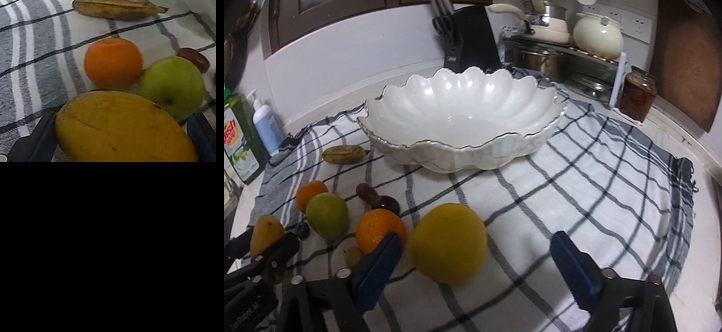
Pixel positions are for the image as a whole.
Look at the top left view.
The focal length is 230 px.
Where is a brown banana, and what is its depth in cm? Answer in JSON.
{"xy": [118, 7], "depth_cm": 24.5}
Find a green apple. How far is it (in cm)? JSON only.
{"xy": [173, 86], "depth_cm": 15.1}
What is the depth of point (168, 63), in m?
0.16
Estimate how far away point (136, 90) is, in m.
0.19
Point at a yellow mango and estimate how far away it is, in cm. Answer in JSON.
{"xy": [128, 150], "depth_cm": 8.5}
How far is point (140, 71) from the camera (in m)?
0.18
